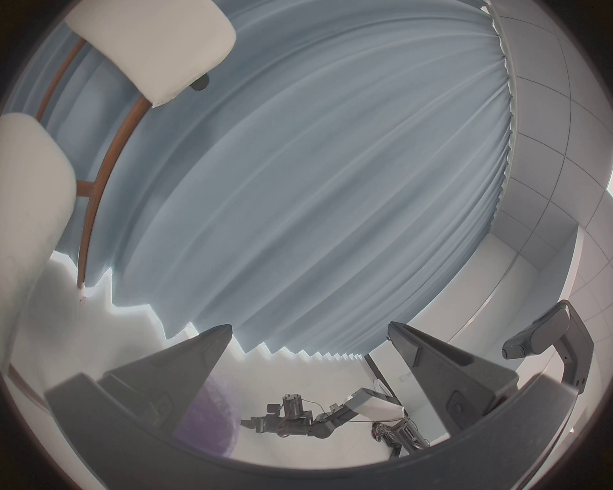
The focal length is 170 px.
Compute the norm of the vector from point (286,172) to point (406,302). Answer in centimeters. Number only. 144.9
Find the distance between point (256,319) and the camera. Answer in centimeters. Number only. 66.3
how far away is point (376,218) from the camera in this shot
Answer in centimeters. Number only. 59.5
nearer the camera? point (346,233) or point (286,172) point (286,172)
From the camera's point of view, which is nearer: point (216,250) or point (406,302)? point (216,250)
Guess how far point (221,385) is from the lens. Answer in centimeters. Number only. 50.0
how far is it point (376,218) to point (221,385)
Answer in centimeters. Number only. 90.7
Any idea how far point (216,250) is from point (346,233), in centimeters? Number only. 35.9
